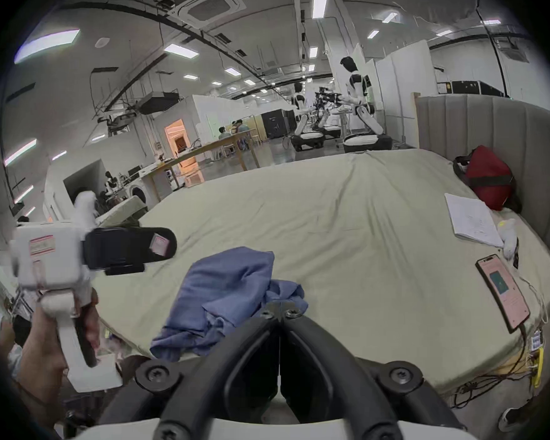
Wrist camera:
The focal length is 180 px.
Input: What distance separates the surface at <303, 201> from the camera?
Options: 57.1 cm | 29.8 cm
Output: 57.1 cm
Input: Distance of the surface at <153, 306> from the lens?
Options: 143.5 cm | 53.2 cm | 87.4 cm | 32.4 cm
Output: 32.4 cm
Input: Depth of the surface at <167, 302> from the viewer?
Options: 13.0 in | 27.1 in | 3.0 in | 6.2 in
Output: 13.0 in
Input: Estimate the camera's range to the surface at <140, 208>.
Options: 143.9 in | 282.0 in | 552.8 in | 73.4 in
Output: 73.4 in
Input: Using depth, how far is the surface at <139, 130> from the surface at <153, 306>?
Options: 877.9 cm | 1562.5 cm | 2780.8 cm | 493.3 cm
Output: 877.9 cm
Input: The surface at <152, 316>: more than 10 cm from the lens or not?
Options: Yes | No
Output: Yes
